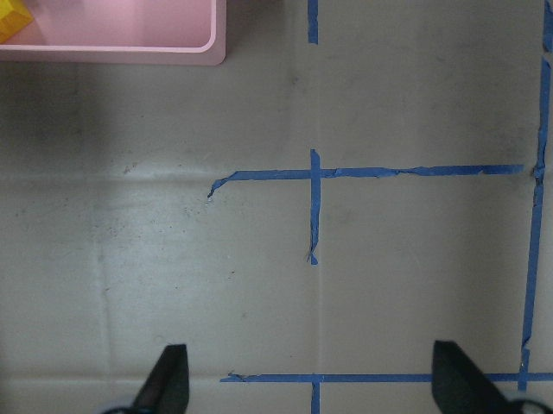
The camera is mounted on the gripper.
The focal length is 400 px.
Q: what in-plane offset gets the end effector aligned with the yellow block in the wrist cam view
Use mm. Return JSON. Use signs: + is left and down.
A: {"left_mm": 271, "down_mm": -221}
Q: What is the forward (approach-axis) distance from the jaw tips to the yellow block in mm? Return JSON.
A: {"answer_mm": 251}
